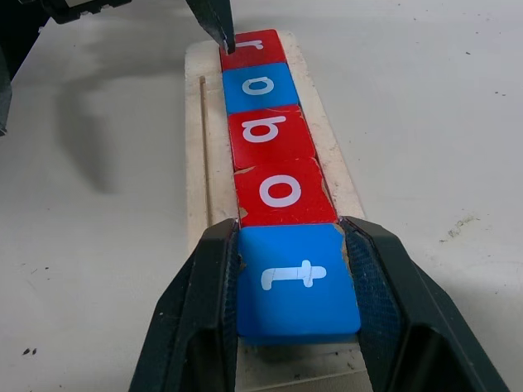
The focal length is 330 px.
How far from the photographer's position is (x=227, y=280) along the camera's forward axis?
69 mm

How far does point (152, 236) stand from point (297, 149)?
0.06 metres

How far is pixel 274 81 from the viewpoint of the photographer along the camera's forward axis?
0.14 metres

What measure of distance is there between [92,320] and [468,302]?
0.388 feet

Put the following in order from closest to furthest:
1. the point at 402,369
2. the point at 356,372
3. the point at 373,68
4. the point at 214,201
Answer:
1. the point at 402,369
2. the point at 356,372
3. the point at 214,201
4. the point at 373,68

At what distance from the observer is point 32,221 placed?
12.7 cm

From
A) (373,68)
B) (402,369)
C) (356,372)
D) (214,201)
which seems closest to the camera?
(402,369)

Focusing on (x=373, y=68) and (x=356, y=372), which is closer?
(x=356, y=372)

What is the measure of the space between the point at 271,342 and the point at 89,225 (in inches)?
3.31

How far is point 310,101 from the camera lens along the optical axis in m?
0.14

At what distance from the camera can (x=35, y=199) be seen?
5.23 inches

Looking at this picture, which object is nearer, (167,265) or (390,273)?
(390,273)

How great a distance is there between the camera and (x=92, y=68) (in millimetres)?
185

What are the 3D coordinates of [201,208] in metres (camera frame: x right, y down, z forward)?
(-0.021, 0.004, 0.116)

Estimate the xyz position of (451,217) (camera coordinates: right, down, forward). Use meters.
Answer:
(0.070, 0.008, 0.121)

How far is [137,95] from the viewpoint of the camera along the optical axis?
0.548 ft

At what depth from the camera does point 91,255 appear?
11.6 cm

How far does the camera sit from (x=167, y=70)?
177 millimetres

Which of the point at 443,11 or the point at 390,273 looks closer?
the point at 390,273

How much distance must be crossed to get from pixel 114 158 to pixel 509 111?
17.9 cm

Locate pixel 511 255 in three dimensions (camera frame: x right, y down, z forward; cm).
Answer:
(8.5, 2.0, 11.1)

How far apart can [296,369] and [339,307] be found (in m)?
0.02

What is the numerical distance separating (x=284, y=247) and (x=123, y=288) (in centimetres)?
5.7
